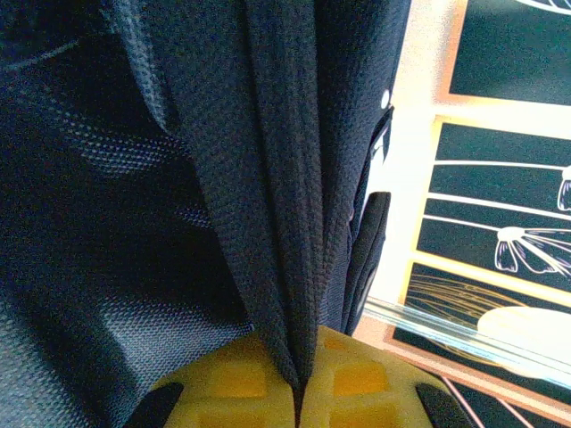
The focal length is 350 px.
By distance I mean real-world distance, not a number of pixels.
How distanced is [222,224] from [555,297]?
759 mm

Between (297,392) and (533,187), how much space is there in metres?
0.543

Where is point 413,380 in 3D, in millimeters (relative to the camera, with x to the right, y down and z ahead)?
(24, 31, 65)

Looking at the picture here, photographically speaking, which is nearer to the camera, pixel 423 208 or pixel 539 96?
pixel 539 96

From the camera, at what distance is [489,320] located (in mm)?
771

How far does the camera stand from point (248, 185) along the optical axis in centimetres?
6.7

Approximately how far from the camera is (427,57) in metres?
0.414

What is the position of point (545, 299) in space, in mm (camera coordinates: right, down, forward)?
(480, 152, 640)

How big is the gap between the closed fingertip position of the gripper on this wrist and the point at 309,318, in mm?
26

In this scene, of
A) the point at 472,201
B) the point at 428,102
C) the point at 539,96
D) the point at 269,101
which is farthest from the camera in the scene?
the point at 472,201

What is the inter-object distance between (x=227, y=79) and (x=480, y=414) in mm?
938

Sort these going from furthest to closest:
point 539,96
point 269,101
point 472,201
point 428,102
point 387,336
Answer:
point 387,336 > point 472,201 > point 428,102 > point 539,96 > point 269,101

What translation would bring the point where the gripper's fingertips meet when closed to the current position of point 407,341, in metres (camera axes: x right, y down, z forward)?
(0.305, 0.278, 0.777)

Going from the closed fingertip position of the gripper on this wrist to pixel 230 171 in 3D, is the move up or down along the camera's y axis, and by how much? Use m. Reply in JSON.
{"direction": "up", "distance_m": 0.043}

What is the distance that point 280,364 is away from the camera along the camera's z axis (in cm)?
6.8

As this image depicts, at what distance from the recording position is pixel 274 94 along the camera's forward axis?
63 millimetres

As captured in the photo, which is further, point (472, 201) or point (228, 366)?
point (472, 201)

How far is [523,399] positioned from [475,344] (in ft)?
0.444

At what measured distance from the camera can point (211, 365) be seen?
7.0 centimetres

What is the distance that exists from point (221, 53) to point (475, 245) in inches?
25.93

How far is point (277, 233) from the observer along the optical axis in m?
0.071

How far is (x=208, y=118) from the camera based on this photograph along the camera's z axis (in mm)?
64

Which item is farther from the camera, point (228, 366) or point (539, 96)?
point (539, 96)

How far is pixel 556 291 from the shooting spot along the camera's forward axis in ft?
2.007

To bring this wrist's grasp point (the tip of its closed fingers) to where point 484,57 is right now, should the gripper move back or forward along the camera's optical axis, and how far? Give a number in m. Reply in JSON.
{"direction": "forward", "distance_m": 0.294}

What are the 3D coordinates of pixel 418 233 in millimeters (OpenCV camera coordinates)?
(253, 32, 659)

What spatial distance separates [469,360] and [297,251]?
932 mm
